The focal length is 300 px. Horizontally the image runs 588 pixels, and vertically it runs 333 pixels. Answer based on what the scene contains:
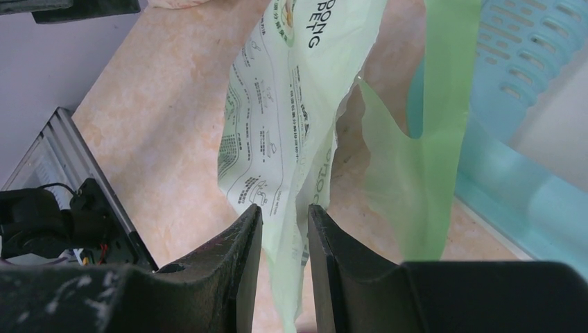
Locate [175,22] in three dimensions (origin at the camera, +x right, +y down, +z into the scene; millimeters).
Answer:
(-212, -259, 528)

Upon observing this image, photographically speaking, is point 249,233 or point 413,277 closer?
point 413,277

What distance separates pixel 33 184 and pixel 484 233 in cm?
81.0

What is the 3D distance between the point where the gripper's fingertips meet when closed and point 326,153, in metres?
0.04

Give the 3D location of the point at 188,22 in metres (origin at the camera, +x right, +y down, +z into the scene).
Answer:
(-0.183, -0.252, 0.513)

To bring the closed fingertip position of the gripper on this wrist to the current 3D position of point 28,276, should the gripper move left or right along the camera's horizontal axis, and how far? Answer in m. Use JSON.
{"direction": "left", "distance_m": 0.026}

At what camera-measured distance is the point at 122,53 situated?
577mm

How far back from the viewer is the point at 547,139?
0.921 feet

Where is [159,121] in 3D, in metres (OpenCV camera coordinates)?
(-0.228, -0.080, 0.504)

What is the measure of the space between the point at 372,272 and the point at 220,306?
1.37 inches

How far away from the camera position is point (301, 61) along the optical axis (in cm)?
17.8

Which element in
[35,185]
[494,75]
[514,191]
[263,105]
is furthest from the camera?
[35,185]

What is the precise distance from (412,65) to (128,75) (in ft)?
1.64

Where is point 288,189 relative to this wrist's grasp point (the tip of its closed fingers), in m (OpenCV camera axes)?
(-0.001, -0.004, 0.097)

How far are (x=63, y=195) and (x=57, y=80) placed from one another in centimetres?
23.6

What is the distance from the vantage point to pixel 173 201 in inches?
18.25

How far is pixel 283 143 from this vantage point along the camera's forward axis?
25.0 cm

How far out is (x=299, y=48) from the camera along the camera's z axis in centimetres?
17.7

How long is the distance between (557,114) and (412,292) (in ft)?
1.14

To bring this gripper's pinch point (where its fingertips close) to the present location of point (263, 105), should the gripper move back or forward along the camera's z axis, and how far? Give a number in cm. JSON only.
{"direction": "forward", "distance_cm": 12.2}

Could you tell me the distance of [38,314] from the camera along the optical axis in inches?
1.20

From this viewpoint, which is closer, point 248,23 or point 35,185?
point 248,23

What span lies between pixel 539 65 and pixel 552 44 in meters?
0.02

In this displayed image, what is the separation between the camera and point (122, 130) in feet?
1.77

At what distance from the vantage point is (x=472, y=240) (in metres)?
0.30

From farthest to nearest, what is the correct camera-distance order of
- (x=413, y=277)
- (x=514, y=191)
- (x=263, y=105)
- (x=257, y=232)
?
(x=263, y=105) > (x=514, y=191) > (x=257, y=232) > (x=413, y=277)
